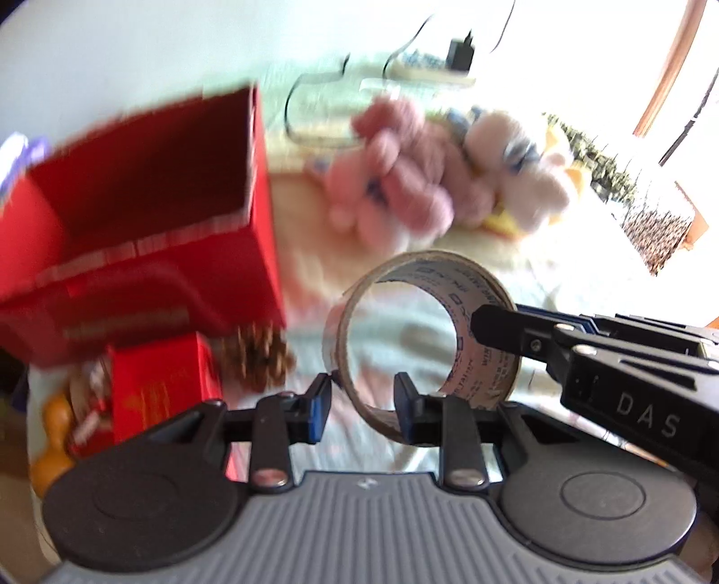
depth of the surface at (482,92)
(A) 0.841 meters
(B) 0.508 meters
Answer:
B
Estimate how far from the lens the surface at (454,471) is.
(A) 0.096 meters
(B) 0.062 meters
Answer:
B
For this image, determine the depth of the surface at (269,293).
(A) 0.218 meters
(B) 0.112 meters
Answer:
A
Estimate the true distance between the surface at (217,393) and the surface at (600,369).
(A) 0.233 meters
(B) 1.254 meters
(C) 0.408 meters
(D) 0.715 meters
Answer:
A
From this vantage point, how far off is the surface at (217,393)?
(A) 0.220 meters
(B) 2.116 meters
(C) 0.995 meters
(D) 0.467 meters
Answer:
A
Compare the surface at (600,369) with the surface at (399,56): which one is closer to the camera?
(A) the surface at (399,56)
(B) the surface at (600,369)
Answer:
B
